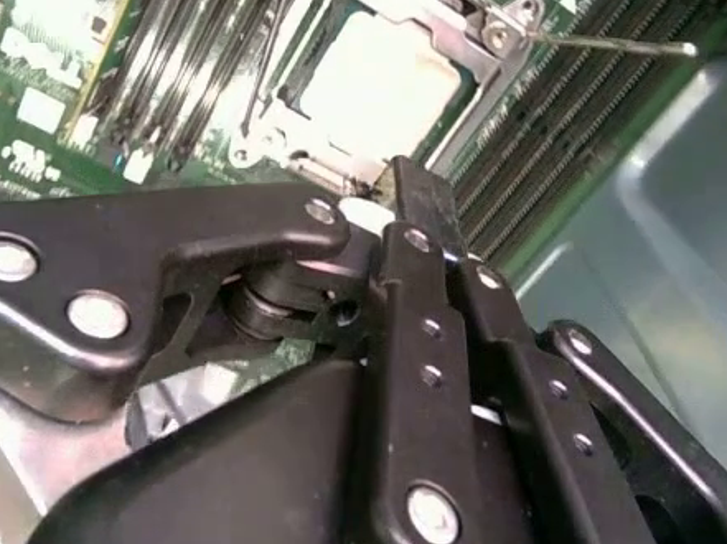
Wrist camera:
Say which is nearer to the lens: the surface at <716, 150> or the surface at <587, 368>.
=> the surface at <587, 368>
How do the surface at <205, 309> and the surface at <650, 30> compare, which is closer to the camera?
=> the surface at <205, 309>
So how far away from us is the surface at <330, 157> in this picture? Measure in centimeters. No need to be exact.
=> 23 cm
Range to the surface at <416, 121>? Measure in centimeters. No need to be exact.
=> 22 cm
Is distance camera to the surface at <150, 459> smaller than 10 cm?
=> yes
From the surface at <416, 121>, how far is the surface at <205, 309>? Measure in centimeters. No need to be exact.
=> 14 cm
